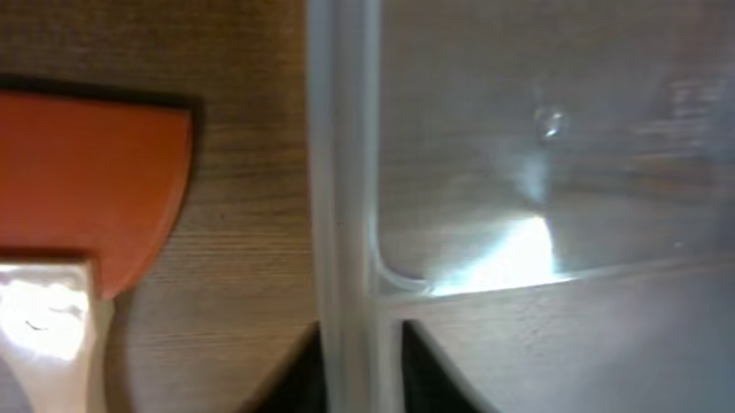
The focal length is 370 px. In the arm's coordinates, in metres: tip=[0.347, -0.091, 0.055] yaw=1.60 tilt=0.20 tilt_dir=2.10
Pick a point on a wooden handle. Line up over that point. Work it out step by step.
Wooden handle: at (54, 317)
Spot straight below the gripper: (339, 234)
Gap right in the picture ≈ -0.103 m
Gap up in the picture ≈ -0.017 m
Picture right, in the arm's axes = (cos(yaw), sin(yaw)) = (cos(1.60), sin(1.60)) = (-0.029, 1.000)
Picture up, in the arm's axes = (-sin(yaw), cos(yaw)) = (-1.000, -0.029)
Move = gap right * picture right + gap up * picture up = -0.103 * (-0.029, 1.000) + (-0.017) * (-1.000, -0.029) = (0.020, -0.103) m
Goal = tip + move = (0.347, -0.091) + (0.020, -0.103) = (0.367, -0.194) m
Distance to move = sqrt(0.020^2 + (-0.103)^2) = 0.105 m
Already lined up (within 0.02 m)? 0.105 >= 0.02, so no
